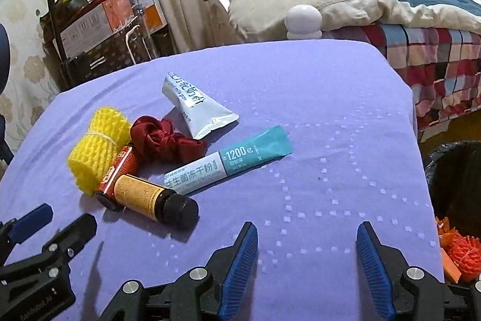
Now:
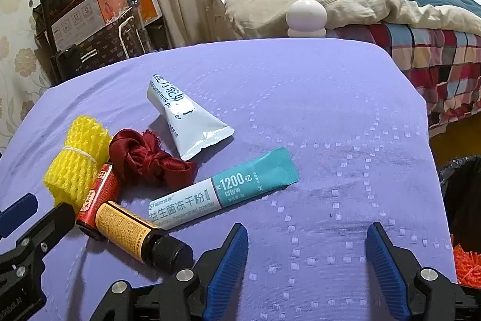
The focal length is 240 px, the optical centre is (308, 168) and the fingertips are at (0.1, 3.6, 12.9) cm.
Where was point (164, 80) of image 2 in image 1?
[177, 77]
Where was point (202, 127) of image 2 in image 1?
[211, 114]
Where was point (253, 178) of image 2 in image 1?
[253, 150]
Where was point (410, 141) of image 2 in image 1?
[392, 119]
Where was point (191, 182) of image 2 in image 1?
[201, 155]
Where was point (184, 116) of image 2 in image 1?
[196, 105]
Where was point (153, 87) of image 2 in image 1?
[168, 82]
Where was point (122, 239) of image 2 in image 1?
[138, 200]
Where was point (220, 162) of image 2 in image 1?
[226, 141]
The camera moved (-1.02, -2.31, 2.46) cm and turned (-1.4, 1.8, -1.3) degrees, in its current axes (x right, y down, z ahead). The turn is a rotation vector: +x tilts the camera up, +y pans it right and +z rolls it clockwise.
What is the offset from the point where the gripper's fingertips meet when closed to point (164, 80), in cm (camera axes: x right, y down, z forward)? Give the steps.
Match in image 1: (177, 77)
Lens distortion: too large to triangulate
Estimated depth ≈ 16.5 cm
Right of the camera ≈ -12.1 cm
Down from the camera ≈ -7.3 cm
From the fingertips = (right, down, depth) - fingertips = (-12.1, -7.3, 16.5) - (0.1, 3.6, 12.9) = (-12.2, -10.9, 3.6) cm
If I closed now, would that point be between the fingertips? no
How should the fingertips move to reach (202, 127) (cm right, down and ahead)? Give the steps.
Match in image 1: (211, 114)
Lens distortion: too large to triangulate
Estimated depth ≈ 15.9 cm
Right of the camera ≈ -7.6 cm
Down from the camera ≈ -2.9 cm
From the fingertips = (right, down, depth) - fingertips = (-7.6, -2.9, 15.9) - (0.1, 3.6, 12.9) = (-7.7, -6.5, 3.0) cm
If I closed now, would that point be between the fingertips? no
